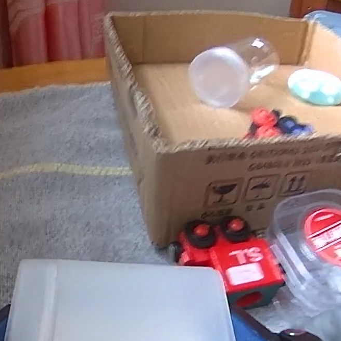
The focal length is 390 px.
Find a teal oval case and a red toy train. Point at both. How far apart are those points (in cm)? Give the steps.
Teal oval case: pixel (316, 89), depth ~ 33.2 cm
Red toy train: pixel (228, 258), depth ~ 20.0 cm
Difference across the image ~ 20.0 cm
Depth difference = 33.2 - 20.0 = 13.2 cm
Total distance = sqrt(difference across the image**2 + depth difference**2) = sqrt(20.0**2 + 13.2**2) = 24.0 cm
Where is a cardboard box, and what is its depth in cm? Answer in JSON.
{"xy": [285, 172], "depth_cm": 20.6}
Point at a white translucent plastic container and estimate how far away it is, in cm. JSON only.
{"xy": [113, 302], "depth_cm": 13.0}
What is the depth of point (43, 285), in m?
0.132
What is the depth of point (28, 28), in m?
0.619
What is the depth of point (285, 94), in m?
0.353
